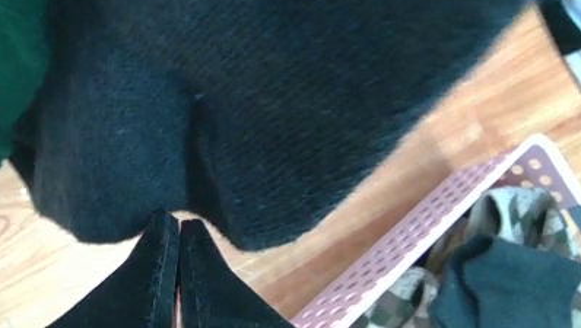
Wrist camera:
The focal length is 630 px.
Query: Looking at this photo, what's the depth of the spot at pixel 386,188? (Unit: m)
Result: 0.52
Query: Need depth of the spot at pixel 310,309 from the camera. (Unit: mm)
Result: 426
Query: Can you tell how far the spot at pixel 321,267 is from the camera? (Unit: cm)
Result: 47
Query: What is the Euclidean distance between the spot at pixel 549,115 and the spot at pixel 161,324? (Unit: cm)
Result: 64
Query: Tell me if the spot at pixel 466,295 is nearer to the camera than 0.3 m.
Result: Nope.
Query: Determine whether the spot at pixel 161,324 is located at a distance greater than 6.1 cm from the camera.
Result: Yep.
